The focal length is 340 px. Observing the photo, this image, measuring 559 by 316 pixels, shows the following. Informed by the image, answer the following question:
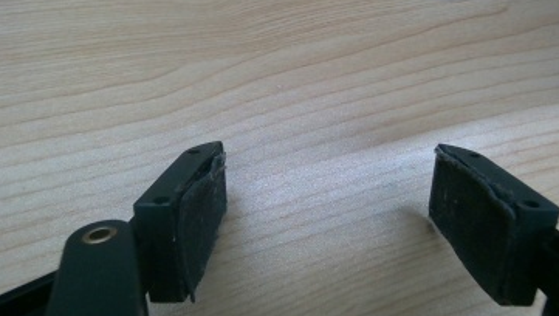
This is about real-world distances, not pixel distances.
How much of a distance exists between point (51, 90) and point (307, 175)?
102 millimetres

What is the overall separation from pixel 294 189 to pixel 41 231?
7.8 cm

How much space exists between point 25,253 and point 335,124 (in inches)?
4.15

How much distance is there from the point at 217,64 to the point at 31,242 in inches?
3.41

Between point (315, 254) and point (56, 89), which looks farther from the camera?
point (56, 89)

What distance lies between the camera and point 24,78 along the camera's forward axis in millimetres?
134

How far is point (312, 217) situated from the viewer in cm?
10.7

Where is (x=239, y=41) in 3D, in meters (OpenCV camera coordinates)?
(-0.017, -0.050, 0.144)

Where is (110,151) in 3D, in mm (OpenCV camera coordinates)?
(-58, -2, 119)

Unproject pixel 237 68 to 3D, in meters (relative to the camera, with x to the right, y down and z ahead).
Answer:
(-0.017, -0.036, 0.137)

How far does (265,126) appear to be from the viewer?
124mm

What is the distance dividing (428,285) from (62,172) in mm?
121

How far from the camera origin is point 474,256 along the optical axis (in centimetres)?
7.3

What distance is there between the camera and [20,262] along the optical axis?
0.102 m

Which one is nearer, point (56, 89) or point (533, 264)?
point (533, 264)

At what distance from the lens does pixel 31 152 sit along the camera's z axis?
118 millimetres

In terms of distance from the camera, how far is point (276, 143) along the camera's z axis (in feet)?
0.394

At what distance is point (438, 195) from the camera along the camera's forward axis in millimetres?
88

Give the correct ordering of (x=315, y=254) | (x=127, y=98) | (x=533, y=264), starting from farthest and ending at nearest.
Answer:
1. (x=127, y=98)
2. (x=315, y=254)
3. (x=533, y=264)

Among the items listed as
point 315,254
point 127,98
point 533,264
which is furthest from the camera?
point 127,98

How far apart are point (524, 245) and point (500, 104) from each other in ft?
0.285

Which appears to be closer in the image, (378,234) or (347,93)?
(378,234)

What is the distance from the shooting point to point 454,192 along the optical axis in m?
0.081
